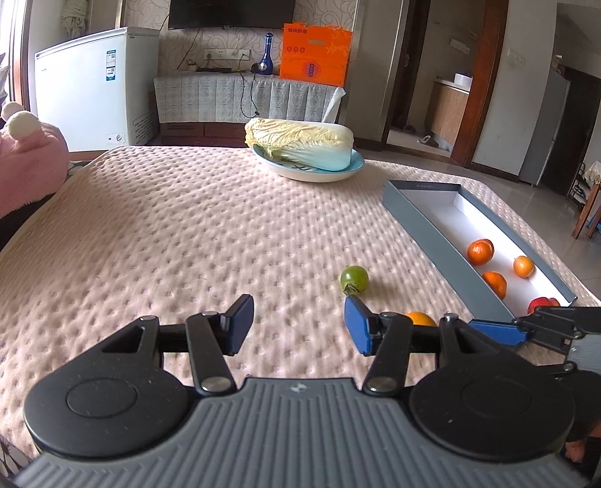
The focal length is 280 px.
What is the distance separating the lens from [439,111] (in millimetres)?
2905

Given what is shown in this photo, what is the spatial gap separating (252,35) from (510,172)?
9.562 feet

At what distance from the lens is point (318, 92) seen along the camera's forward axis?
157.4 centimetres

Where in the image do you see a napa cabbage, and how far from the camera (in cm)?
(301, 143), 45.7 cm

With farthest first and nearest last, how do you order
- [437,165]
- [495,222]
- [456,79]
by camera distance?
[456,79], [437,165], [495,222]

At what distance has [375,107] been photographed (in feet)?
6.643

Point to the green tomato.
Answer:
[354,279]

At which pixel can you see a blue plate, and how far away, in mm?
(353, 169), 455 mm

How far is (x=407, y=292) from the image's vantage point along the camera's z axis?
0.279 meters

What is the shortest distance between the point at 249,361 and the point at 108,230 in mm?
241

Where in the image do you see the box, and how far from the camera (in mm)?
(425,225), 333 mm

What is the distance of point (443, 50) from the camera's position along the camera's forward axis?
2642 millimetres

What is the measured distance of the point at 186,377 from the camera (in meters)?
0.175

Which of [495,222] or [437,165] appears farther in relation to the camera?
[437,165]

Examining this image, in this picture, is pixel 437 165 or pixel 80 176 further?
pixel 437 165

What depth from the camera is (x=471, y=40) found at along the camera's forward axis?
249.4cm

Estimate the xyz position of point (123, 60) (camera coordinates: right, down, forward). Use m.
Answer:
(-1.013, -1.006, 1.140)

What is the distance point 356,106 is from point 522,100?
1.849m

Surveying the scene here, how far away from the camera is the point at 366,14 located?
1.570 metres

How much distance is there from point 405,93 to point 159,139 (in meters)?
2.867

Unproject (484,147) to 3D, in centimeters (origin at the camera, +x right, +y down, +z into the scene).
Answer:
(184.3, -87.8, 225.7)
